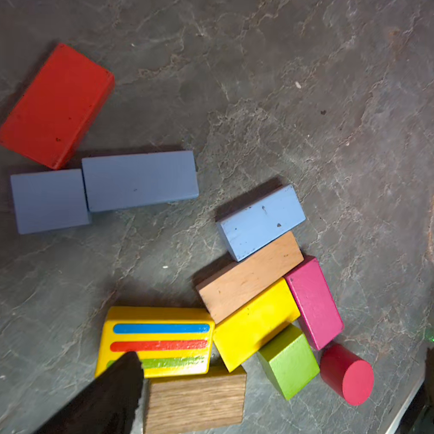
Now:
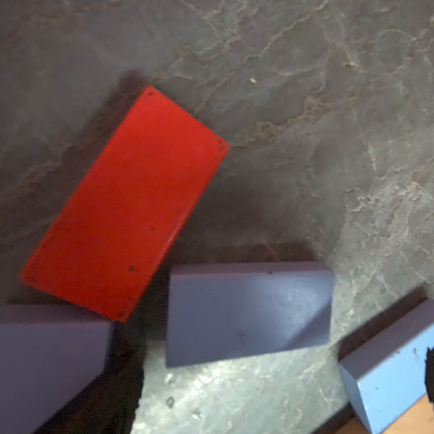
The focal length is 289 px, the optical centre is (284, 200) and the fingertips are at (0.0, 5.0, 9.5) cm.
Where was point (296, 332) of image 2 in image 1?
[171, 188]
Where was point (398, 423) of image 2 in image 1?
[257, 255]
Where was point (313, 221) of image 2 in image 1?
[185, 130]
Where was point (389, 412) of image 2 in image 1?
[249, 246]
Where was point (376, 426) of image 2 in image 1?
[239, 254]
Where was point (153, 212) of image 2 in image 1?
[68, 110]
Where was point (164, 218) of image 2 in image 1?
[76, 113]
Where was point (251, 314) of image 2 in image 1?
[140, 178]
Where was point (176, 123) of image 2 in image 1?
[79, 62]
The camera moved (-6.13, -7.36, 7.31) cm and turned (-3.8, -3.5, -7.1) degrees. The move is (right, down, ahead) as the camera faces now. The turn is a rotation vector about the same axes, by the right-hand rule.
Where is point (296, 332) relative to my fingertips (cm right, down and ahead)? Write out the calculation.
In image 1: (171, 188)
Lens distortion: small
With the camera's turn undone = (171, 188) rotated by (3.8, 3.5, 7.1) degrees = (194, 157)
Disparity in y = 157 − 332 = -175 px
Pixels from centre = 157 − 200 = -43 px
Depth = (focal length × move down − pixels from centre × move ahead) / disparity = (289 × (-7.36) − (-43) × 7.31) / (-175) = (-2127.04 − (-314.33)) / (-175) = -1812.71 / (-175) = 10.4 cm
Right of the camera ≈ 0.5 cm
Down from the camera ≈ 4.5 cm
Offset = (right, down, depth) − fingertips = (0.5, 4.5, 10.4) − (0.0, 5.0, 9.5) = (0.5, -0.5, 0.9) cm
Between the fingers? maybe
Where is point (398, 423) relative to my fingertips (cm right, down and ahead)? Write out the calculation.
In image 1: (257, 255)
Lens distortion: small
With the camera's turn undone = (257, 255) rotated by (3.8, 3.5, 7.1) degrees = (270, 233)
Disparity in y = 233 − 423 = -190 px
Pixels from centre = 233 − 200 = 33 px
Depth = (focal length × move down − pixels from centre × move ahead) / disparity = (289 × (-7.36) − 33 × 7.31) / (-190) = (-2127.04 − 241.23) / (-190) = -2368.27 / (-190) = 12.5 cm
Right of the camera ≈ 5.0 cm
Down from the camera ≈ 9.1 cm
Offset = (right, down, depth) − fingertips = (5.0, 9.1, 12.5) − (0.0, 5.0, 9.5) = (5.0, 4.1, 3.0) cm
Between the fingers? no
